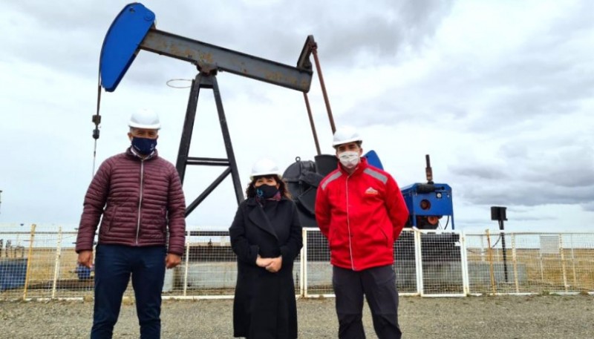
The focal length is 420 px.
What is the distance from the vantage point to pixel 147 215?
8.86 ft

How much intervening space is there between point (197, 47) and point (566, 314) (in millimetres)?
7166

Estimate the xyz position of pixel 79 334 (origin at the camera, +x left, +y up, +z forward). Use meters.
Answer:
(2.30, -1.74, 4.44)

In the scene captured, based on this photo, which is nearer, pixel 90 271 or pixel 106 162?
pixel 106 162

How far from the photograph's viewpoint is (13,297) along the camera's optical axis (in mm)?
6578

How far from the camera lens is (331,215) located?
119 inches

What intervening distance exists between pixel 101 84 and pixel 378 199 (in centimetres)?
585

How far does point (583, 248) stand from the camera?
7.84 metres

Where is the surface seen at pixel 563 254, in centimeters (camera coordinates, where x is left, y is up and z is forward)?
(-492, -158, 779)

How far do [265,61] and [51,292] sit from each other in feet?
17.4

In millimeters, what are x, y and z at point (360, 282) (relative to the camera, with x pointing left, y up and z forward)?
(-428, -760, 2840)

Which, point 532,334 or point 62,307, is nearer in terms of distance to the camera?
point 532,334

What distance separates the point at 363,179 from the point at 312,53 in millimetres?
5625

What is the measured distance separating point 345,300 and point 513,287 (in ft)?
20.7

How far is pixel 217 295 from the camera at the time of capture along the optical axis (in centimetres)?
676

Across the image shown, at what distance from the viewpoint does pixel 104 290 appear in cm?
259

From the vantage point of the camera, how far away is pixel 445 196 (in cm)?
885

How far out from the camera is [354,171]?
2.97 meters

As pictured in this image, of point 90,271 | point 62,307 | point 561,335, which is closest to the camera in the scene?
point 561,335

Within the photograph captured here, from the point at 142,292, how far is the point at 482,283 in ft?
21.9

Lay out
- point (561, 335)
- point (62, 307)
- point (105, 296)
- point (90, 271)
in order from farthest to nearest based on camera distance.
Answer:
point (90, 271) → point (62, 307) → point (561, 335) → point (105, 296)

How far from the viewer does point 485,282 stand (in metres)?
7.64

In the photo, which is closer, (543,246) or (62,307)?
(62,307)
